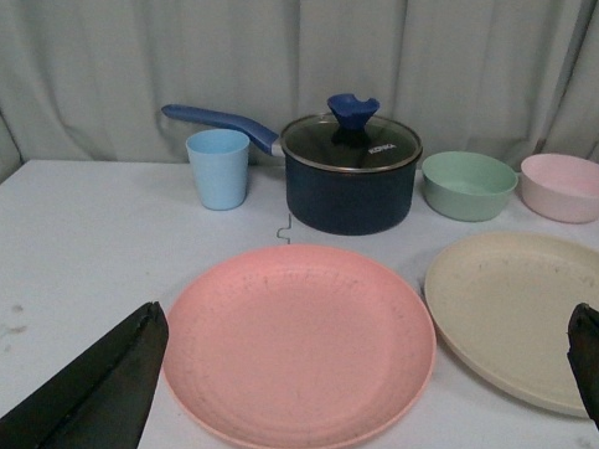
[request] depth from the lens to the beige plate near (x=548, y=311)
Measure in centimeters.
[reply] Approx. 45.9 cm
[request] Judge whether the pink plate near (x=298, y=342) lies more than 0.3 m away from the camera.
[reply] Yes
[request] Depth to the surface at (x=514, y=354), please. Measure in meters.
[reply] Approx. 0.416 m
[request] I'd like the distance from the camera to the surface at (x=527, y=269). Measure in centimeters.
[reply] Approx. 51.0 cm
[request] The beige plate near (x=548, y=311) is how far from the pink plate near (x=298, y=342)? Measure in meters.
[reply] Approx. 0.237 m
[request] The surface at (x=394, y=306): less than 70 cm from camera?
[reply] Yes
